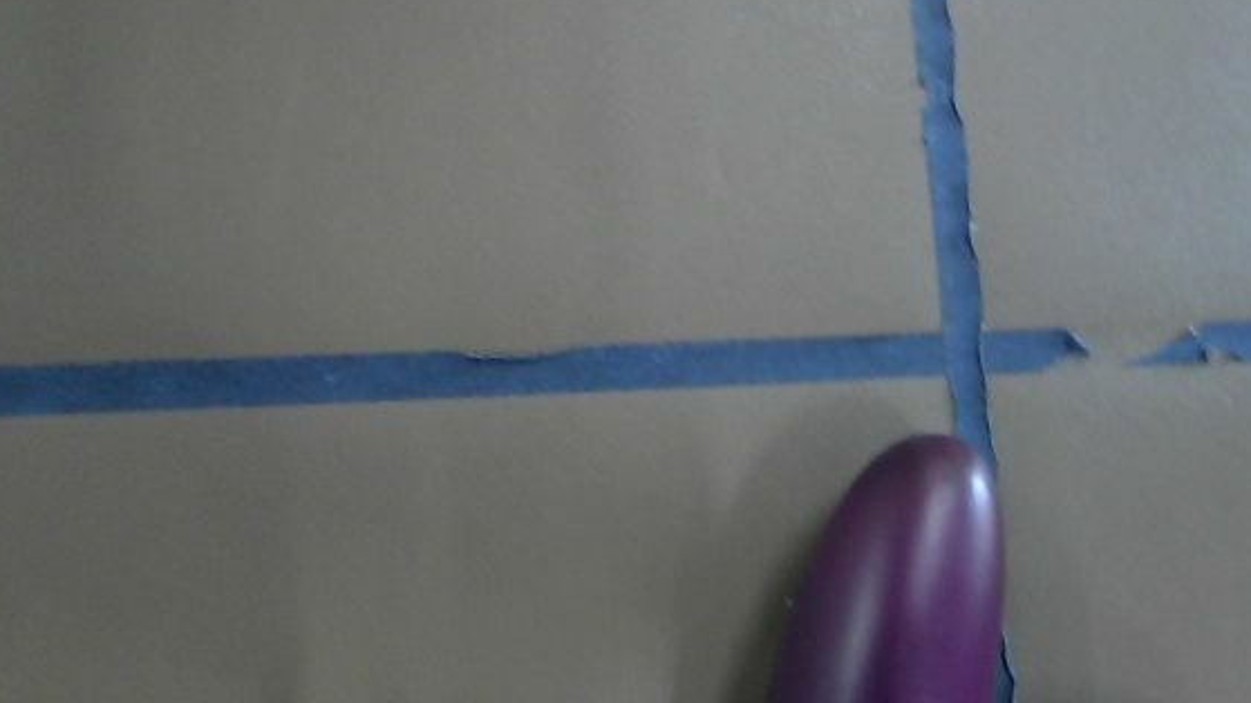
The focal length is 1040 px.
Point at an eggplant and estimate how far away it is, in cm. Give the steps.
Location: (887, 663)
Edge pixels: (783, 642), (997, 665)
Apparent size = sqrt((997 - 783)^2 + (665 - 642)^2) = 215 px
Actual size ≈ 4.0 cm
Depth = focal length * actual size / apparent size = 1040 * 4.0 / 215 = 19.3 cm
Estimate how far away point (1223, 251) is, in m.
0.25
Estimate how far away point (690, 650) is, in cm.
21.3
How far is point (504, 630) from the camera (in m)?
0.21
